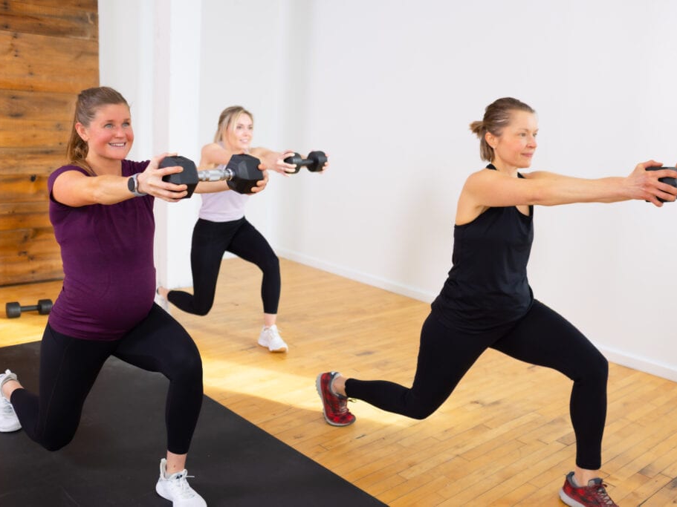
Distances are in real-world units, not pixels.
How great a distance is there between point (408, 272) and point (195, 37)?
1955 millimetres

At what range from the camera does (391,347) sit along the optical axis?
12.1ft

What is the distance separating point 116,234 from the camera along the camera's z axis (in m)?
1.96

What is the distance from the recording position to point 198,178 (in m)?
1.65

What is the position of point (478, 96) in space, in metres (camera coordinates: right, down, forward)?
(0.81, -0.91, 4.16)

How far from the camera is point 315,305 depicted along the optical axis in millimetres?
4409

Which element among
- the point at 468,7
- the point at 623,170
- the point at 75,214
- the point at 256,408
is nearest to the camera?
the point at 75,214

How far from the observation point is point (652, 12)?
3355 millimetres

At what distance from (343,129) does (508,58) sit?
4.73 ft

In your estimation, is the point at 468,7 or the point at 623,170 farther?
the point at 468,7

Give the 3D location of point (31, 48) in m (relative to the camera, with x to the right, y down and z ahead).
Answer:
(-1.79, -1.19, 4.24)

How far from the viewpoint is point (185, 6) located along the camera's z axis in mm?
4098

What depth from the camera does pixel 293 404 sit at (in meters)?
2.91

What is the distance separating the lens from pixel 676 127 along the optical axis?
332 cm

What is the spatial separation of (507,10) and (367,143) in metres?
1.34

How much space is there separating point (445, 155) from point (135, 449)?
2.66 meters

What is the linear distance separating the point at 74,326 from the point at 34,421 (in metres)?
0.39

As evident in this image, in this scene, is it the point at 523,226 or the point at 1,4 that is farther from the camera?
the point at 1,4

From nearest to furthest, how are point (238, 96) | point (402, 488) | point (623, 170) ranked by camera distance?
point (402, 488), point (623, 170), point (238, 96)

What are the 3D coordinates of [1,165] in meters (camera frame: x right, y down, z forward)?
(-1.98, -0.52, 4.29)

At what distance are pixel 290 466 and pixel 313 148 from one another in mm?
3321

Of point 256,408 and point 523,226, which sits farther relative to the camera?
point 256,408

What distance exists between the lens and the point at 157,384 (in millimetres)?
2991
